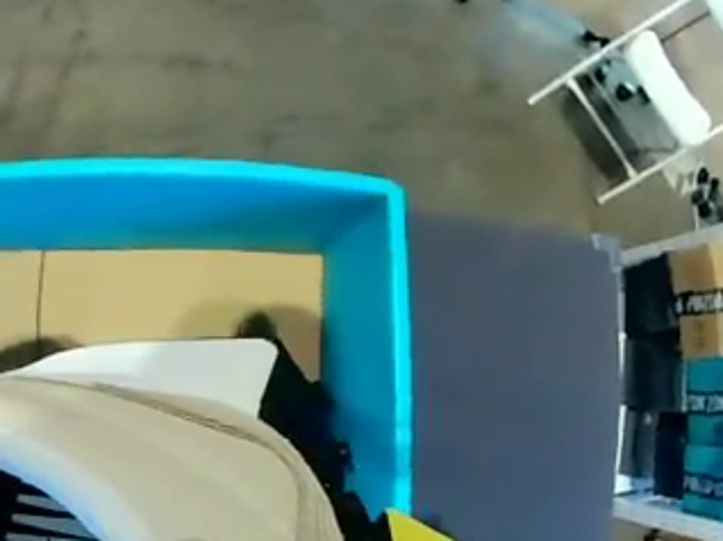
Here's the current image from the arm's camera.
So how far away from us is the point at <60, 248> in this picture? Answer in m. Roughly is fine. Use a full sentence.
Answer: The distance from the camera to the point at <60, 248> is 0.29 metres.
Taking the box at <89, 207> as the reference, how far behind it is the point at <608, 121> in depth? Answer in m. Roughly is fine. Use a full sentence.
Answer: The point at <608, 121> is farther from the camera than the box at <89, 207> by 1.50 metres.
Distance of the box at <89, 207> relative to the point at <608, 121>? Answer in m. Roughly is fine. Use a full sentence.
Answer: The box at <89, 207> lies at a distance from the point at <608, 121> of about 1.98 metres.
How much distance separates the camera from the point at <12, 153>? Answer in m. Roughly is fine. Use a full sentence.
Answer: The camera sees the point at <12, 153> at a depth of 0.97 metres.
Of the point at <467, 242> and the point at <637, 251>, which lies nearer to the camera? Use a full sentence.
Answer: Of the point at <467, 242> and the point at <637, 251>, the lower depth value goes to the point at <467, 242>.
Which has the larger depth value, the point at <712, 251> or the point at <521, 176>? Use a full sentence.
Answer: As for the point at <712, 251> and the point at <521, 176>, the farther away is the point at <521, 176>.
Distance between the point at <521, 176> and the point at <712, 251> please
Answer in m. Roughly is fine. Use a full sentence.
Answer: The distance separating the point at <521, 176> and the point at <712, 251> is roughly 0.65 metres.
